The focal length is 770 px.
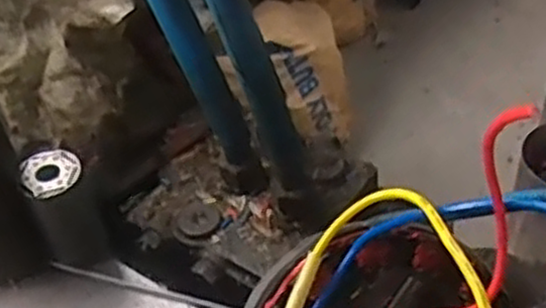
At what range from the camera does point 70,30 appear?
66.9cm

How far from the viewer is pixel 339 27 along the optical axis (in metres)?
1.327

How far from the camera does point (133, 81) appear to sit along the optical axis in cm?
71.0

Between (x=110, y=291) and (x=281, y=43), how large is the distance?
2.016 feet

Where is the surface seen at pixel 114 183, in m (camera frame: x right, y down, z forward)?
(-0.139, 0.026, 0.692)

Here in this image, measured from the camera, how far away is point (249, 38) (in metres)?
0.518

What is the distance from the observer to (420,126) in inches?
45.67

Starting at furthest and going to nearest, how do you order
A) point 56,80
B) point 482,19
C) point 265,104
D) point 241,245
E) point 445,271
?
point 482,19 → point 56,80 → point 241,245 → point 265,104 → point 445,271

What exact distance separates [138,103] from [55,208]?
0.252 m

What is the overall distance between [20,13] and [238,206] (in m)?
0.264

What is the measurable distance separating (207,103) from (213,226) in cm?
10.2

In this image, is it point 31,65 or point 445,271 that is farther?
point 31,65

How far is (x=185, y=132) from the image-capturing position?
0.721 m

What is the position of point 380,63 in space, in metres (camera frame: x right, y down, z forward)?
(0.187, -0.158, 1.326)

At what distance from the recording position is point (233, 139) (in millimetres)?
620

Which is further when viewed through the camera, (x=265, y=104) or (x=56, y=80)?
(x=56, y=80)

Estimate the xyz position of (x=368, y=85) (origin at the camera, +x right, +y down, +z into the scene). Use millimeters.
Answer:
(166, -119, 1324)

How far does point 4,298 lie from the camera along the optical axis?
0.500m

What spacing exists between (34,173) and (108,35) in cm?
22.8

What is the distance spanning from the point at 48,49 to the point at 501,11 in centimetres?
93.2

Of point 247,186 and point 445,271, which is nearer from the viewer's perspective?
point 445,271

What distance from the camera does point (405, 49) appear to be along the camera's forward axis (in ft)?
4.390

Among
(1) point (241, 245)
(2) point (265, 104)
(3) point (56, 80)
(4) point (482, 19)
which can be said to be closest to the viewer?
(2) point (265, 104)
